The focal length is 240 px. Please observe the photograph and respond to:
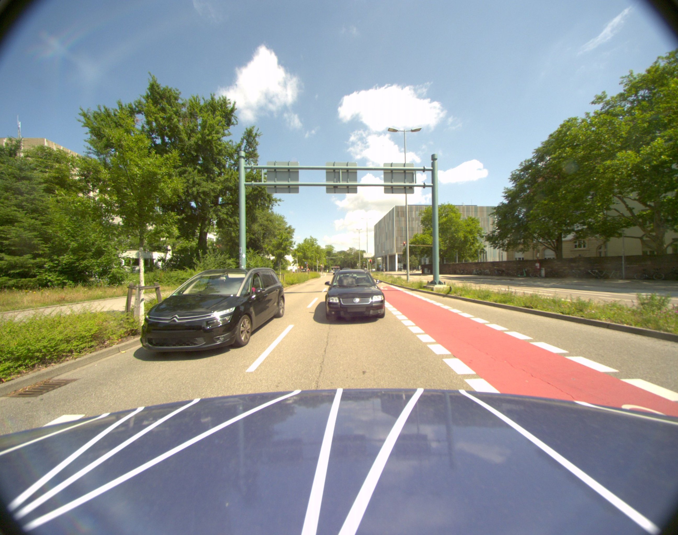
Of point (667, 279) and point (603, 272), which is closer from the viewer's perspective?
point (667, 279)

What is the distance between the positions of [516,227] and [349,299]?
97.7 ft

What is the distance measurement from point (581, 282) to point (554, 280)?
3.71 metres

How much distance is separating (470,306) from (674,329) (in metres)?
4.80

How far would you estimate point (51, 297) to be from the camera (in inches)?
400

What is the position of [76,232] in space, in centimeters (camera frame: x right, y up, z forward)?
(-1322, 190, 1195)

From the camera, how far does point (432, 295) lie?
12.0 m

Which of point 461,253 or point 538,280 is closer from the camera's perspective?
point 538,280

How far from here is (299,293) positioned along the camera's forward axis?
52.8 ft

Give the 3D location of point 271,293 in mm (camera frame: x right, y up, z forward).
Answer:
(-1987, -679, 6919)

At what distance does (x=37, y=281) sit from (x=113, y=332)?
1179 cm

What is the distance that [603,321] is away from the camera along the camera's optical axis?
555 cm

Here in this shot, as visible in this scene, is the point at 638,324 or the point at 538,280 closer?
the point at 638,324

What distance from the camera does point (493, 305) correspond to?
8.46 m

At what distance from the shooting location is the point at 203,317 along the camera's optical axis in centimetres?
422

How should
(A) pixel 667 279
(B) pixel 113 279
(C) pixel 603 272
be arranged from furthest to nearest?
(C) pixel 603 272 → (A) pixel 667 279 → (B) pixel 113 279

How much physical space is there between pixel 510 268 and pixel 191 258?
132 ft

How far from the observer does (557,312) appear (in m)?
6.97

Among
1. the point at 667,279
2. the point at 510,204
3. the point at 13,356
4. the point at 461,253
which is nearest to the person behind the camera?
the point at 13,356

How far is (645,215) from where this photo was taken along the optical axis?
2190 centimetres

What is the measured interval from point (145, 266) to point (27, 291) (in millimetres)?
22675

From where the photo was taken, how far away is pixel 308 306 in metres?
10.5

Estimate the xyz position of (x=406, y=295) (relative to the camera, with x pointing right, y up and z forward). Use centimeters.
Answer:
(356, -139, 1288)
